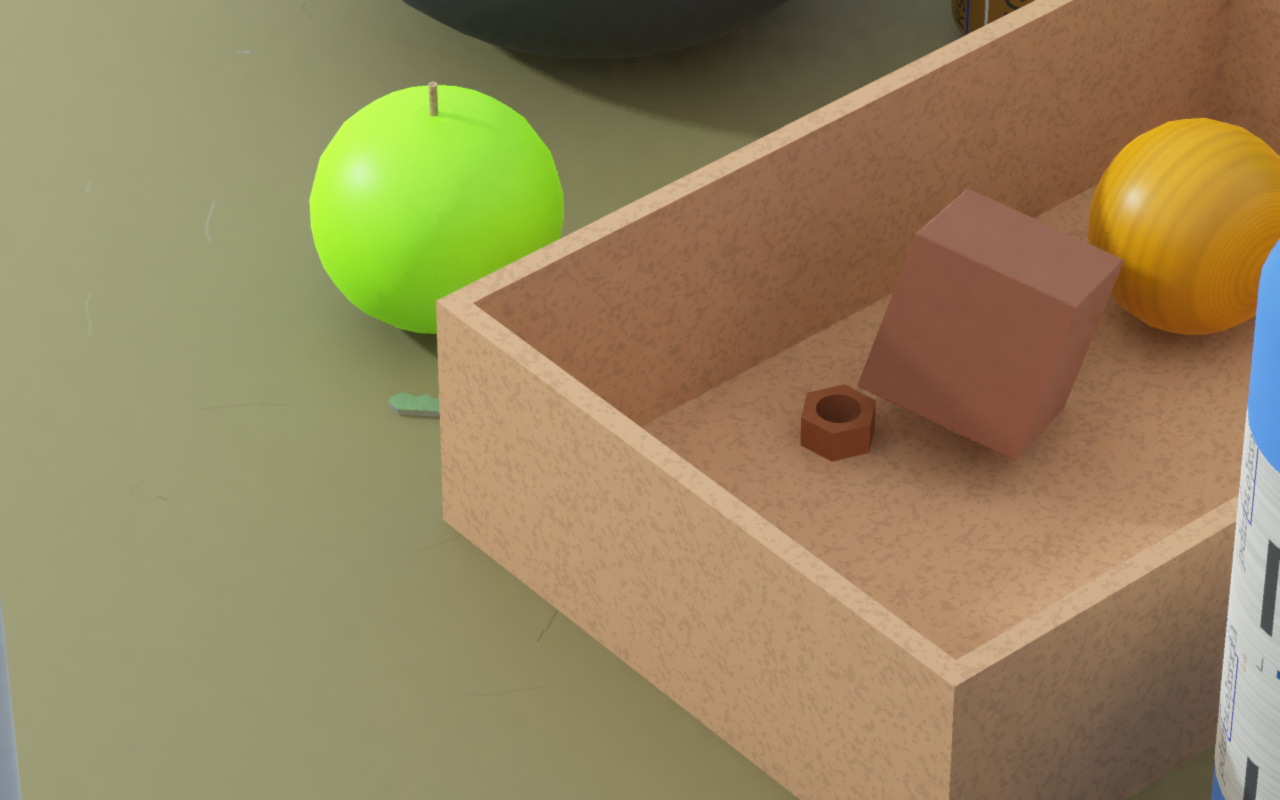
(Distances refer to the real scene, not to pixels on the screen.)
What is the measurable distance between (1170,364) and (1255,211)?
0.054 m

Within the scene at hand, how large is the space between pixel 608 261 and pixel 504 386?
58 mm

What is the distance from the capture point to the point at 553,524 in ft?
4.407

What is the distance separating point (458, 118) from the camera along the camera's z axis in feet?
4.673

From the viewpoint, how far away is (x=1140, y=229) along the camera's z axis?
1.413m

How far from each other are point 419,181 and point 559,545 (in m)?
0.125

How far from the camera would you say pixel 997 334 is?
1371mm

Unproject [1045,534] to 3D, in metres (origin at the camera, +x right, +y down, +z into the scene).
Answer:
(0.110, 0.036, 1.380)

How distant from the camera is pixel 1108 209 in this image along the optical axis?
4.667ft

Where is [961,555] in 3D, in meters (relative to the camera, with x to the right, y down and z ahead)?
(0.087, 0.042, 1.373)

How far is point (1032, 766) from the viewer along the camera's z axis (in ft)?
4.149

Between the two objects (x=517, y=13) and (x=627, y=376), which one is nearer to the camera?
(x=627, y=376)

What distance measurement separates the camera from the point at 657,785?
1307 mm

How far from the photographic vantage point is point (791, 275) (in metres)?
1.428

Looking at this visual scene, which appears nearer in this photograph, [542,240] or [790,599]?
[790,599]

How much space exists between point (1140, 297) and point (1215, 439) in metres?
0.046

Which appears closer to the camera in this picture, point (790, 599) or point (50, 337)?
point (790, 599)
